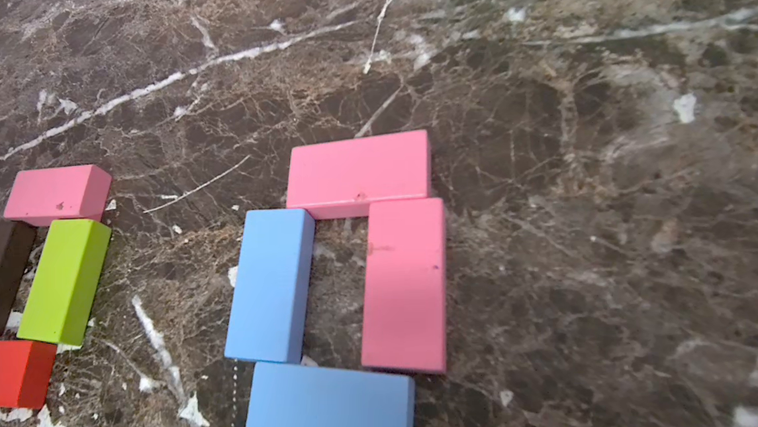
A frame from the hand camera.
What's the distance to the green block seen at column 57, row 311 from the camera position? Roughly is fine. 22 cm
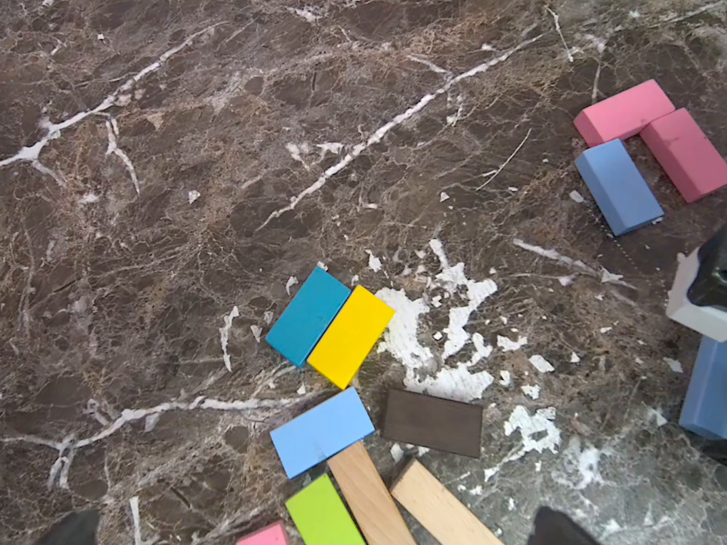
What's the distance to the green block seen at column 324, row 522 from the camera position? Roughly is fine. 27 cm
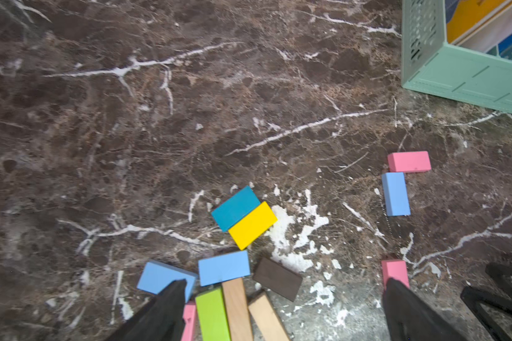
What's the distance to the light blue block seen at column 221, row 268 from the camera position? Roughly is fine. 26 cm
